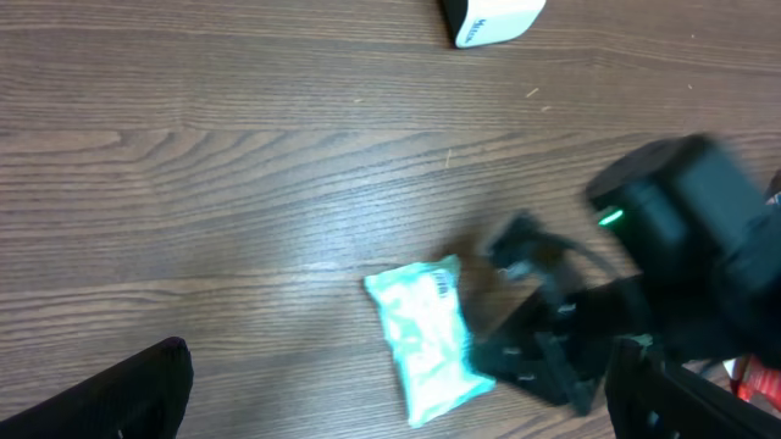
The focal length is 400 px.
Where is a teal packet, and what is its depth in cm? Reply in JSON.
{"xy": [413, 292], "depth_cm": 35.1}
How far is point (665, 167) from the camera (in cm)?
19.0
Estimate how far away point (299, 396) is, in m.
0.33
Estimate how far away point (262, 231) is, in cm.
33.7
